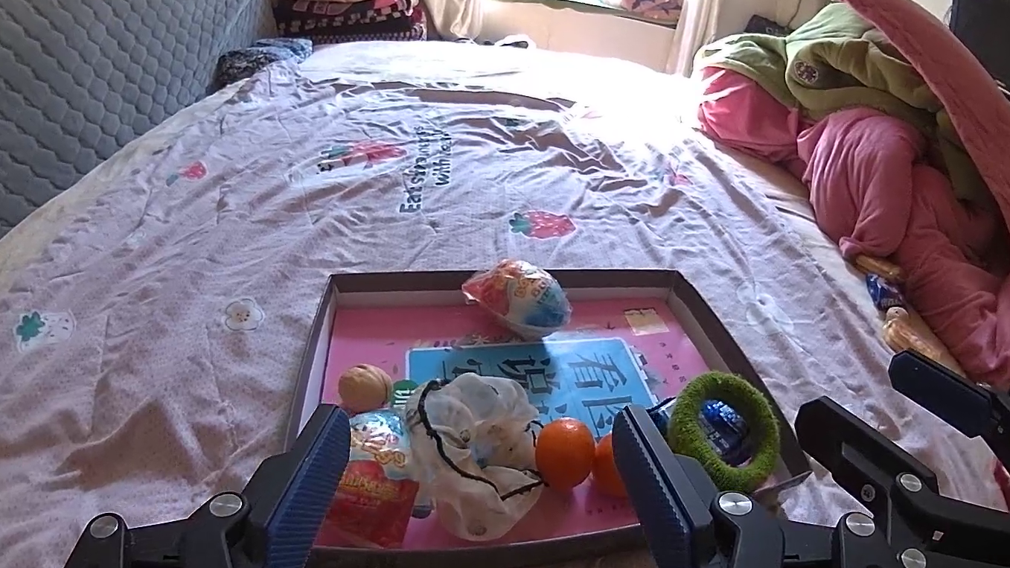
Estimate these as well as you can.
What width must the gripper clear to close on the wrapped egg-shaped toy at pixel (x=519, y=298)? Round it.
Roughly 5 centimeters.

Farther one, the tray at pixel (x=314, y=346) or the bed at pixel (x=210, y=242)?
The bed.

Say which is nearer to the lens: the small blue packet at pixel (x=720, y=424) or the wrapped egg-shaped toy at pixel (x=519, y=298).
The small blue packet.

Tell me how far into the scene the walnut at pixel (x=365, y=385) sits, measured from the camera. Round it.
Roughly 27 centimeters.

